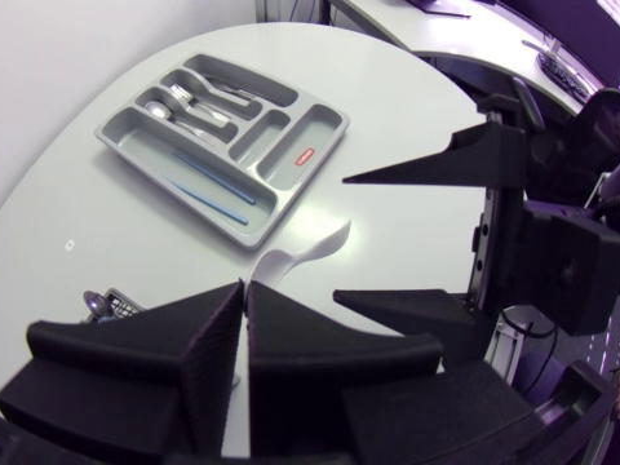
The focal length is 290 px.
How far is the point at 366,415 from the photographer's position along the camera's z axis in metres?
0.03

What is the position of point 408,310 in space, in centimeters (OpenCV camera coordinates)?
(5.1, 4.0, 14.1)

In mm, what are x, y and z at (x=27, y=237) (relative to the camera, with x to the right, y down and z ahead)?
(-499, 21, 343)

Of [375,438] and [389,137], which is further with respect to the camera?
[389,137]

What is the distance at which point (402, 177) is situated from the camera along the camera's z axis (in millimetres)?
130

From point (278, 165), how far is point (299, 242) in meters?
0.13

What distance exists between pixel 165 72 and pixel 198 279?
0.41 metres

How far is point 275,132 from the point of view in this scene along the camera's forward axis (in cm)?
46.5

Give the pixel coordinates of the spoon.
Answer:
[309,253]

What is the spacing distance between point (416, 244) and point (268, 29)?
0.66 m

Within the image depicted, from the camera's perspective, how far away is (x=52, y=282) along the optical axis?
1.060 feet

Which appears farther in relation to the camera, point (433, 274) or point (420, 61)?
point (420, 61)

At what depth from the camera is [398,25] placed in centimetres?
74.5

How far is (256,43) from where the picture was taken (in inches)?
24.01

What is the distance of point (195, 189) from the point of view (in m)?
0.42

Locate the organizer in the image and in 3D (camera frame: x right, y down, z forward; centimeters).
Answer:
(278, 194), at (-4.2, -5.1, 38.7)

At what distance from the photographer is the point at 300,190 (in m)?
0.41

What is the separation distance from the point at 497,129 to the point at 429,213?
0.35 meters

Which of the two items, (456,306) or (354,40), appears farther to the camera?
(354,40)
